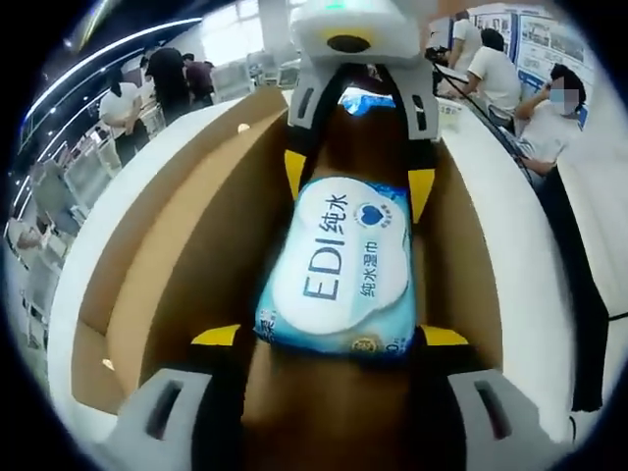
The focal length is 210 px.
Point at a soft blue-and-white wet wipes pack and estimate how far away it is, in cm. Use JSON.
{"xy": [339, 291], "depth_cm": 10.3}
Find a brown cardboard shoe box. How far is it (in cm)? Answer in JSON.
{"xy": [188, 259], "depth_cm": 9.1}
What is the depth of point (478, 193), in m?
0.226
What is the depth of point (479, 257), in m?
0.086
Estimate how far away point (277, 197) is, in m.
0.186
